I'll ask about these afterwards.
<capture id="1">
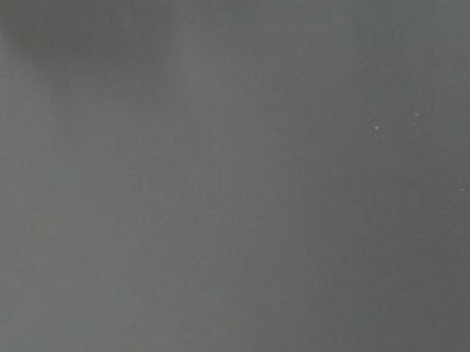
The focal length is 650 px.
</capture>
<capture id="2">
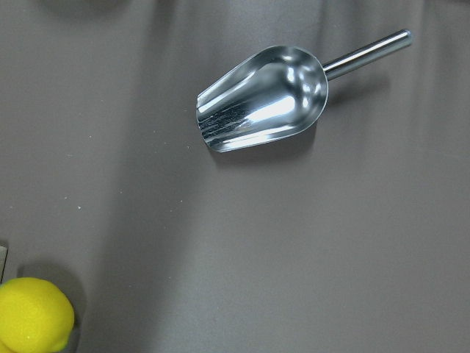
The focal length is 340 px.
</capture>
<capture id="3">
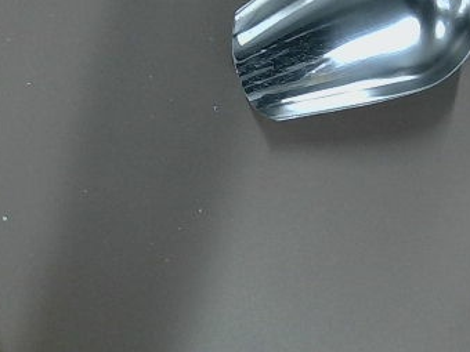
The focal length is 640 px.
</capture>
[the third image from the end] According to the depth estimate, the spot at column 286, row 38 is 45 cm from the camera.
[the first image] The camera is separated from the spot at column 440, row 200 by 46 cm.
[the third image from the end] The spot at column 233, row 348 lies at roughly 43 cm from the camera.
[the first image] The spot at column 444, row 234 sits 46 cm from the camera.
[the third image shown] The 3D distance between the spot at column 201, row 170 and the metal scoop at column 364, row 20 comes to 13 cm.
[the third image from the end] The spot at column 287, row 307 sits 44 cm from the camera.
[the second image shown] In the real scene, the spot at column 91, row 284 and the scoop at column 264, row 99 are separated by 28 cm, point to point.
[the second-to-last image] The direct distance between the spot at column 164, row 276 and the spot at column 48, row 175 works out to 18 cm.
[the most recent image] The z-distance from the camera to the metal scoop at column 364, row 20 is 36 cm.
